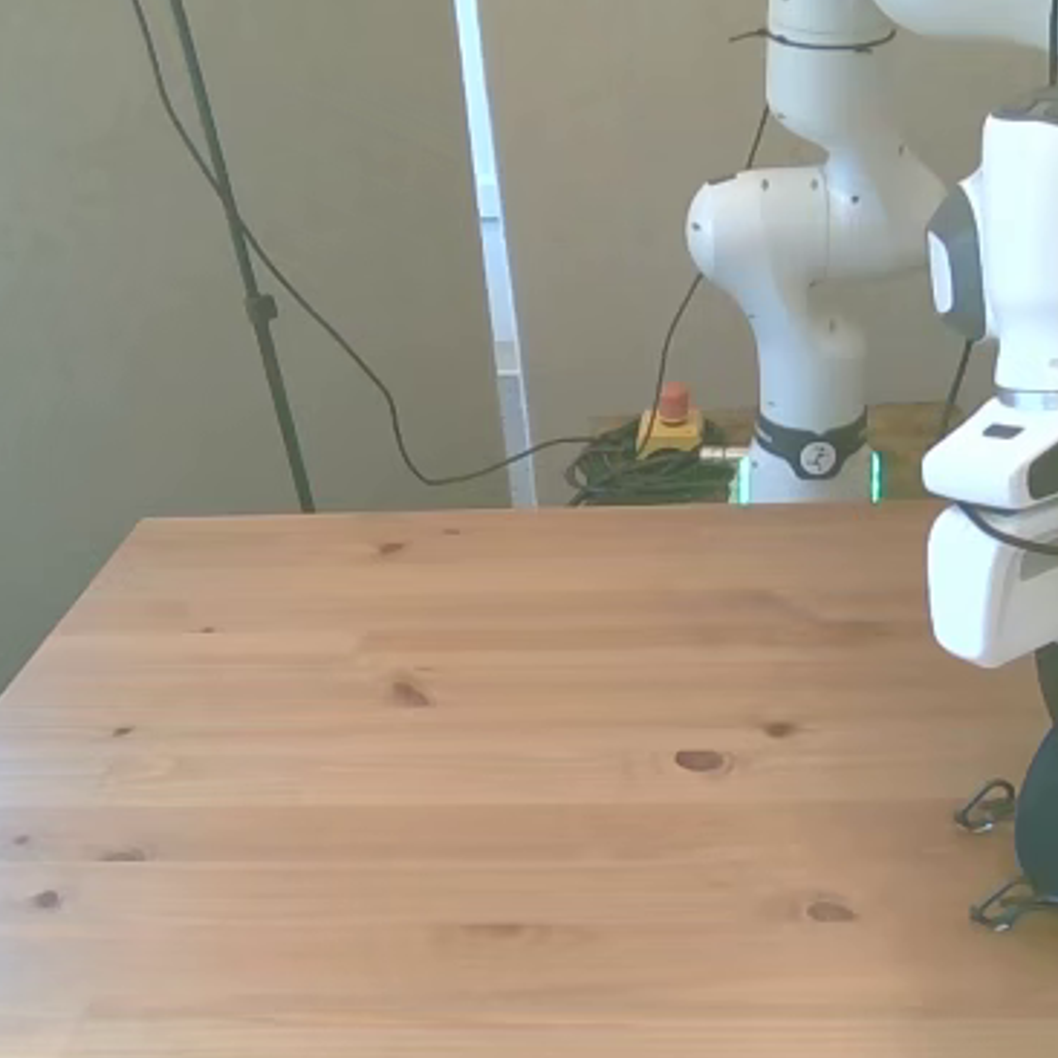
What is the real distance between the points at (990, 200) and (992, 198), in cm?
0.3
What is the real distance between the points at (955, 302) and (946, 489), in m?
0.110
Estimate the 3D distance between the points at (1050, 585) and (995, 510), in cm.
5.5
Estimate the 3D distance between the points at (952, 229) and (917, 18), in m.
0.206
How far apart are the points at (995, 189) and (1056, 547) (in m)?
0.172
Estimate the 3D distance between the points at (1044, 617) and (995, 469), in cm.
8.7
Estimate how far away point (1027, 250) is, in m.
0.516
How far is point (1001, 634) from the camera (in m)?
0.550
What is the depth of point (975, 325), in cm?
58.9
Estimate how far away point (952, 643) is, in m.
0.561
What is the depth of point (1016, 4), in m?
0.667
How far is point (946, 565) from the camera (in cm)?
55.1
